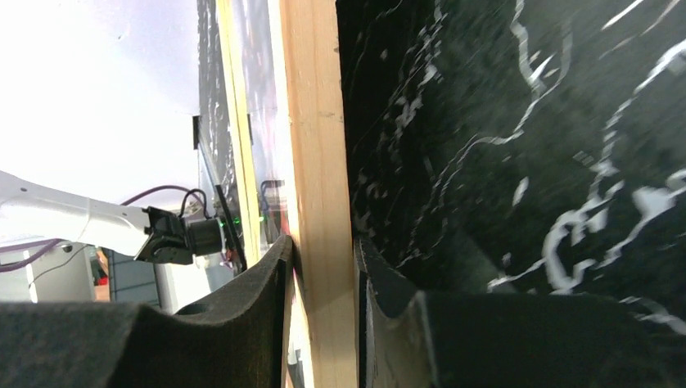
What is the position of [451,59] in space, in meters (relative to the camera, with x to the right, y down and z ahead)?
(0.046, -0.057, 0.149)

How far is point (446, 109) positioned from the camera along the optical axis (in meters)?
0.156

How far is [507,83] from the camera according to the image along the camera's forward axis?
0.422ft

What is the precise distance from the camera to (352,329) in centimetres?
13.6

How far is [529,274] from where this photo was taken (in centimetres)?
13.1

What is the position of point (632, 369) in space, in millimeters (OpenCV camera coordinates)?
(24, 15, 29)

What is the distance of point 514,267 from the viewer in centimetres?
13.6

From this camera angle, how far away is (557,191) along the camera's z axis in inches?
4.65

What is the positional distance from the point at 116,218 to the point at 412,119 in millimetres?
510

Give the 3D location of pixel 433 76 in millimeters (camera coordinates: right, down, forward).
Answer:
(41, -53, 159)

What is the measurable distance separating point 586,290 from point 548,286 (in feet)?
0.042

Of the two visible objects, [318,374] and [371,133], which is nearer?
[318,374]

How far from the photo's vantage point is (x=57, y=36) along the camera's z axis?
583 mm

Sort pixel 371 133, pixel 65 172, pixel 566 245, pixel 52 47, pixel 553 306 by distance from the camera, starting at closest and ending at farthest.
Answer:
pixel 553 306 < pixel 566 245 < pixel 371 133 < pixel 52 47 < pixel 65 172

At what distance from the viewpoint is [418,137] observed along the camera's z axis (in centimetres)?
17.3

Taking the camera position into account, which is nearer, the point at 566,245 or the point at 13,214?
the point at 566,245

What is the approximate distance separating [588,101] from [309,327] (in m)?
0.120

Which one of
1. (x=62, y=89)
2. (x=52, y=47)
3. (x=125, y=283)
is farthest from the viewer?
(x=125, y=283)

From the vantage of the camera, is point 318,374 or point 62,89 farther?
point 62,89

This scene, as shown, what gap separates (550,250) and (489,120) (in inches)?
2.08

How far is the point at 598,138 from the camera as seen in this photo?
0.344ft

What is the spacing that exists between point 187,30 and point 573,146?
714 millimetres

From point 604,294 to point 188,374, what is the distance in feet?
0.394
